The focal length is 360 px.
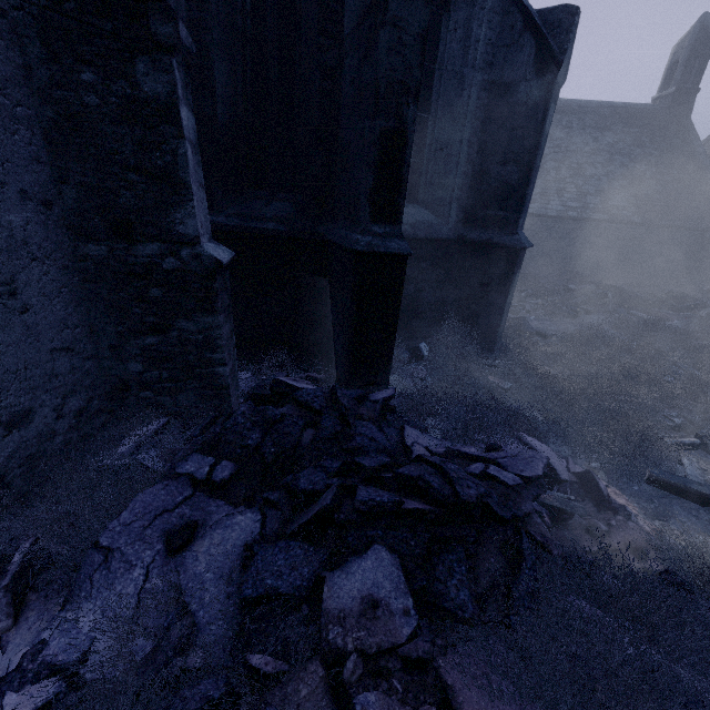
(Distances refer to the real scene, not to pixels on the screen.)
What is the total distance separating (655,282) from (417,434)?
53.7 ft

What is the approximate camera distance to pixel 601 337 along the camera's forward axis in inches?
335

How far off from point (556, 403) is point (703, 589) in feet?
8.94

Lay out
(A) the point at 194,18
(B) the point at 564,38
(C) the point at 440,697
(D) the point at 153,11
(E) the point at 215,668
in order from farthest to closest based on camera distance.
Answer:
(B) the point at 564,38
(A) the point at 194,18
(D) the point at 153,11
(E) the point at 215,668
(C) the point at 440,697

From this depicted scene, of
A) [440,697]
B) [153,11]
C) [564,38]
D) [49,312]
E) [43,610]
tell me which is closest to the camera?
[440,697]

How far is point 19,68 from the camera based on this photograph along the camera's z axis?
2.66 m

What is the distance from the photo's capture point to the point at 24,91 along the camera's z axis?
107 inches

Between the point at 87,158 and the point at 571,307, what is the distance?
40.5ft

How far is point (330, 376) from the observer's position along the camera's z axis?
5.38 metres

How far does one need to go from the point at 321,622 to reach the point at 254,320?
423 cm

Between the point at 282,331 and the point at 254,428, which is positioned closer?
the point at 254,428

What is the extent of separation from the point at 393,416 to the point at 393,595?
2423mm

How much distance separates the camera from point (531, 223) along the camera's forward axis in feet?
58.6

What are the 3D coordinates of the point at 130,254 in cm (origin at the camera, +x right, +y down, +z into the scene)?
(-214, -96, 338)

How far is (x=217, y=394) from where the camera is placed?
4.18m

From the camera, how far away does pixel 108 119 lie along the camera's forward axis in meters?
2.92

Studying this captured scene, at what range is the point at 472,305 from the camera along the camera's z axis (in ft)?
22.2

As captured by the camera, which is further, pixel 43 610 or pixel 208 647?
pixel 43 610

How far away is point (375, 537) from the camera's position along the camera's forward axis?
2.53 m

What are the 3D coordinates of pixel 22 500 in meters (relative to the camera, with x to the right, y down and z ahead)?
(-2.88, 1.26, 3.08)

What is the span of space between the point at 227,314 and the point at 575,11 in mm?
6459

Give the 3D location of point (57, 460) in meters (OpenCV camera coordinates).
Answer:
(-2.83, 1.01, 3.38)

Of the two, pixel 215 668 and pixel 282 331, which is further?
pixel 282 331
